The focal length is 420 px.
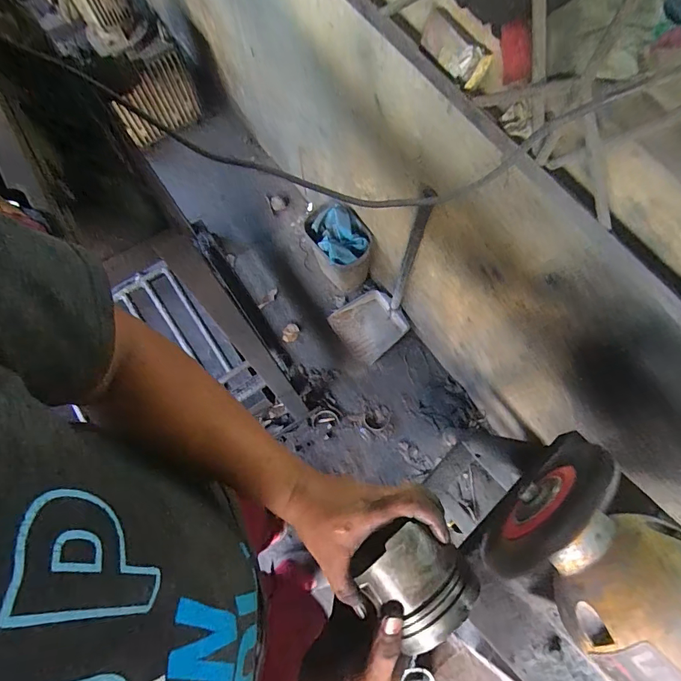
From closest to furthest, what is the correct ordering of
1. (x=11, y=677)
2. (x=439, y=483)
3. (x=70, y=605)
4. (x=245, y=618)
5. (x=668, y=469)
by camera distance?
(x=11, y=677) < (x=70, y=605) < (x=245, y=618) < (x=668, y=469) < (x=439, y=483)

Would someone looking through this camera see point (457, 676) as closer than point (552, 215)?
No

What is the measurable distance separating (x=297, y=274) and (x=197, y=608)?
1.372 m

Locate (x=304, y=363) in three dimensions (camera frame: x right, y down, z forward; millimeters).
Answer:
(-121, 82, 1432)

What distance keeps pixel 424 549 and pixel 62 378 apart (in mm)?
300

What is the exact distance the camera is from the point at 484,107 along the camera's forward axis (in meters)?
0.560

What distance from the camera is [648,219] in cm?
49.5

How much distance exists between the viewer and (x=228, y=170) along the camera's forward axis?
5.194ft

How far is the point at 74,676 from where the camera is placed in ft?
0.592

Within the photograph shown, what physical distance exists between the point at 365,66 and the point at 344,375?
0.879 metres

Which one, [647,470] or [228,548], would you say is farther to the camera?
[647,470]

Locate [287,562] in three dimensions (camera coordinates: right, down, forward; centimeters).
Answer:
(-13.3, 56.7, 105.7)

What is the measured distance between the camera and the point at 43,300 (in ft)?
0.812

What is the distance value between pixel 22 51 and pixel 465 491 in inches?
52.17

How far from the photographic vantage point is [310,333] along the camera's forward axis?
4.773 feet

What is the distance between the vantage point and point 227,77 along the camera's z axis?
1637 millimetres

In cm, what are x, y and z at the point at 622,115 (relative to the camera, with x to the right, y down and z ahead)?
(34.6, -27.5, 50.1)

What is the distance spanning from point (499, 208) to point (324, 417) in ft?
2.782

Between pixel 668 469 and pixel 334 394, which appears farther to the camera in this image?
pixel 334 394

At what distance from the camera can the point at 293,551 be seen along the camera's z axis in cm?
124.4

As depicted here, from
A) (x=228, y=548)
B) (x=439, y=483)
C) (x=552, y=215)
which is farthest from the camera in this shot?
(x=439, y=483)

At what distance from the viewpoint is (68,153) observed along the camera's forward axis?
1.758 feet

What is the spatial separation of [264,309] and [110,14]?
1.000 metres
